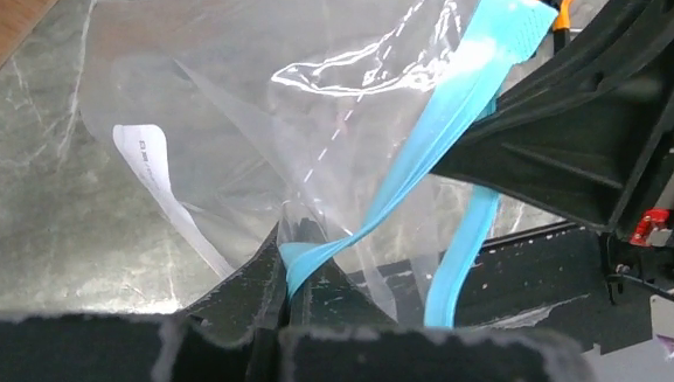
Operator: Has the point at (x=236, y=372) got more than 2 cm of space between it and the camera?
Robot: Yes.
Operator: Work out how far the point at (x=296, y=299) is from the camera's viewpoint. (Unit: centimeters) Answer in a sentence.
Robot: The camera is 9.1 cm from the point at (x=296, y=299).
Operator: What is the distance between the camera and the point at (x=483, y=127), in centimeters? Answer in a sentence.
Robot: I'd estimate 21.0 cm.
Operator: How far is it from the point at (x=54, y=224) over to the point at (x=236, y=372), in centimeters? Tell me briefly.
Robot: ~32.7 cm
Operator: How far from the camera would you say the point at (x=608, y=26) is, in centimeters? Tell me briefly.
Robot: About 18.1 cm.
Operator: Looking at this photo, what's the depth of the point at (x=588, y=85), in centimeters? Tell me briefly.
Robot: Around 18.0 cm.
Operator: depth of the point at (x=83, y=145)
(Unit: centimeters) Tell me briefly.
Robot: 32.5 cm.
